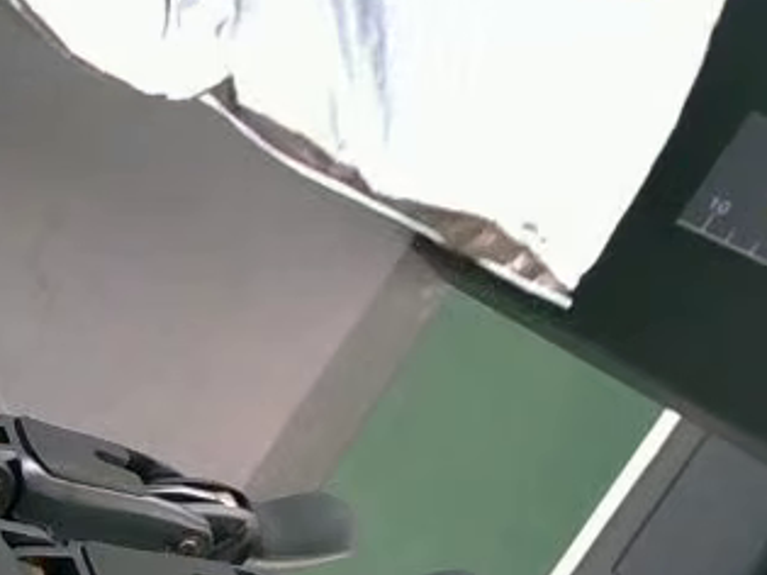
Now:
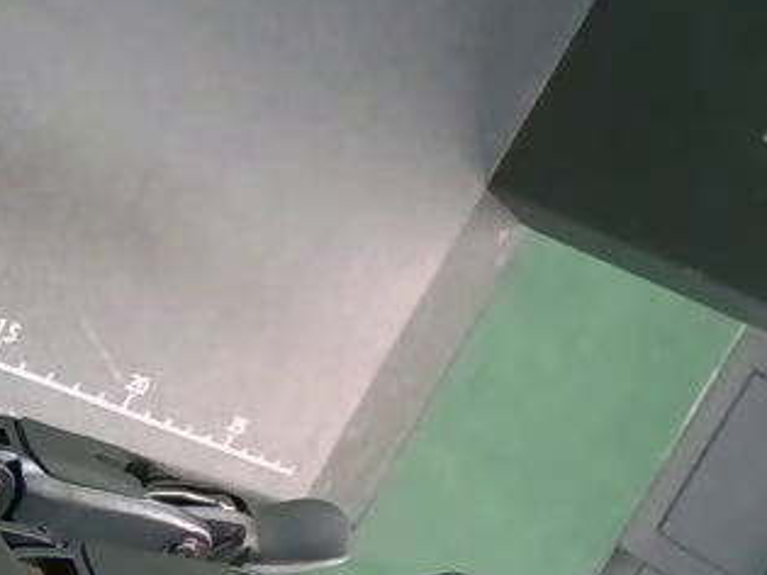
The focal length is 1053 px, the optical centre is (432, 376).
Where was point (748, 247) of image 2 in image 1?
[652, 328]
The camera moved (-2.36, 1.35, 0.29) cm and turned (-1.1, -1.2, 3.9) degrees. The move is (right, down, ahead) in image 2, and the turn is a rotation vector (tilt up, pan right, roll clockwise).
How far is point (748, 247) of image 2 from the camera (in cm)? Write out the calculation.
Match in image 1: (652, 328)
Lens distortion: small
With the camera's turn undone = (652, 328) rotated by (1.1, 1.2, -3.9) degrees = (671, 292)
Shift in x = 671 - 748 = -77 px
Pixels from centre = 671 - 432 = 239 px
Depth = (focal length * move right - pixels from centre * move ahead) / shift = (1053 * (-2.36) - 239 * 0.29) / (-77) = (-2485.08 - 69.31) / (-77) = -2554.39 / (-77) = 33.2 cm
